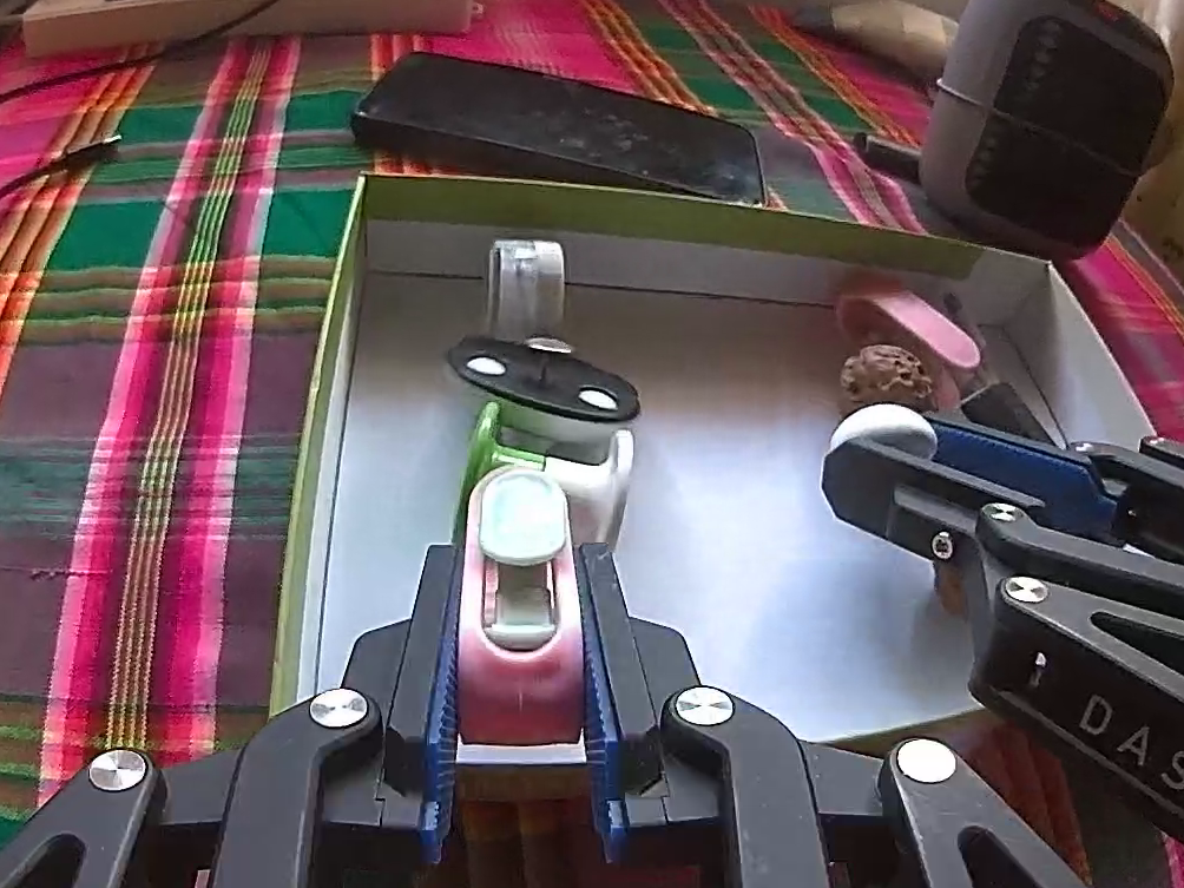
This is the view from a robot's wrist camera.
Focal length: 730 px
How far back from the lens is the pink clip near [524, 669]? Report lengths in cm. -> Roughly 9.8 cm.
need distance the pink clip near [524, 669] to the black phone near [498, 120]
Report lengths in cm. -> Roughly 22.3 cm.
Tell me the width of the pink clip near [524, 669] in the real world. Report lengths in cm. -> Roughly 1.8 cm.
Estimate the distance between the camera and the black phone near [498, 120]. Report lengths in cm. -> Roughly 27.0 cm.
